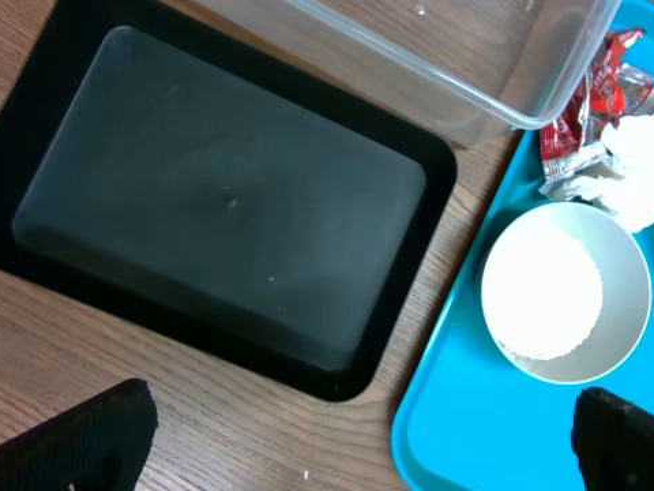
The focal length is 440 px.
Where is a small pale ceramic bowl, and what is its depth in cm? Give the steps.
Pixel: (574, 218)
Edge pixels: (504, 355), (626, 233)
Apparent size = √((626 − 504)² + (355 − 233)²) = 173 px
True size ≈ 11.9 cm
Distance from the camera = focal length × true size ÷ apparent size = 440 × 11.9 ÷ 173 = 30.3 cm
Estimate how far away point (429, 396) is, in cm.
32.5
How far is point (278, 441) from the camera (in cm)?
31.4
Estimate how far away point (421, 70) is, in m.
0.235
